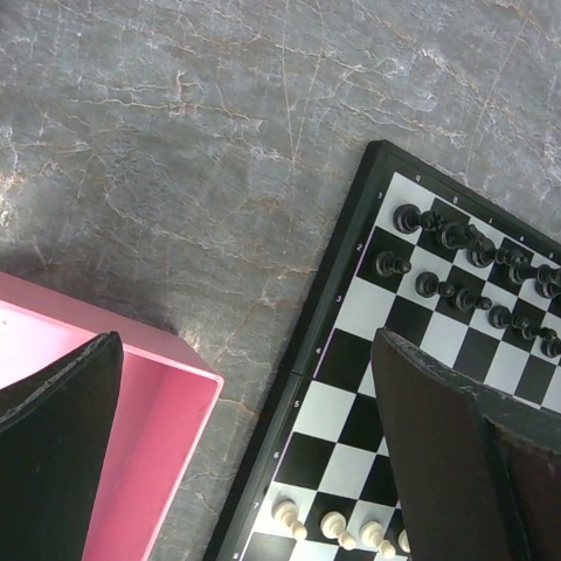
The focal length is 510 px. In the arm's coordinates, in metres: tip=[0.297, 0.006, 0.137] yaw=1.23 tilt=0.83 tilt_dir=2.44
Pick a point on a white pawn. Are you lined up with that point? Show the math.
White pawn: pixel (286, 511)
Going straight down, the gripper lands at: (160, 291)
Gap right in the image ≈ 0.068 m
Gap up in the image ≈ -0.131 m
Image right, in the arm's axes = (cos(yaw), sin(yaw)) = (cos(1.23), sin(1.23)) = (0.334, 0.942)
Image up, in the arm's axes = (-sin(yaw), cos(yaw)) = (-0.942, 0.334)
Move = gap right × image right + gap up × image up = 0.068 × (0.334, 0.942) + (-0.131) × (-0.942, 0.334) = (0.146, 0.020) m
Goal = tip + move = (0.297, 0.006) + (0.146, 0.020) = (0.443, 0.026) m
Distance to move = √(0.146² + 0.020²) = 0.147 m
Lined up (within 0.02 m)? 0.147 ≥ 0.02, so no
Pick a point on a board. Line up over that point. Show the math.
Board: pixel (314, 464)
Going straight down, the gripper lands at: (160, 291)
Gap right in the image ≈ 0.087 m
Gap up in the image ≈ -0.107 m
Image right, in the arm's axes = (cos(yaw), sin(yaw)) = (cos(1.23), sin(1.23)) = (0.334, 0.942)
Image up, in the arm's axes = (-sin(yaw), cos(yaw)) = (-0.942, 0.334)
Move = gap right × image right + gap up × image up = 0.087 × (0.334, 0.942) + (-0.107) × (-0.942, 0.334) = (0.130, 0.046) m
Goal = tip + move = (0.297, 0.006) + (0.130, 0.046) = (0.427, 0.052) m
Distance to move = √(0.130² + 0.046²) = 0.138 m
Lined up before the move (within 0.02 m)? 0.138 ≥ 0.02, so no
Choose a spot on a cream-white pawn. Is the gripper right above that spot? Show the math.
Cream-white pawn: pixel (373, 532)
Going straight down, the gripper lands at: (160, 291)
Gap right in the image ≈ 0.130 m
Gap up in the image ≈ -0.160 m
Image right, in the arm's axes = (cos(yaw), sin(yaw)) = (cos(1.23), sin(1.23)) = (0.334, 0.942)
Image up, in the arm's axes = (-sin(yaw), cos(yaw)) = (-0.942, 0.334)
Move = gap right × image right + gap up × image up = 0.130 × (0.334, 0.942) + (-0.160) × (-0.942, 0.334) = (0.194, 0.069) m
Goal = tip + move = (0.297, 0.006) + (0.194, 0.069) = (0.491, 0.075) m
Distance to move = √(0.194² + 0.069²) = 0.206 m
Lined up (within 0.02 m)? 0.206 ≥ 0.02, so no
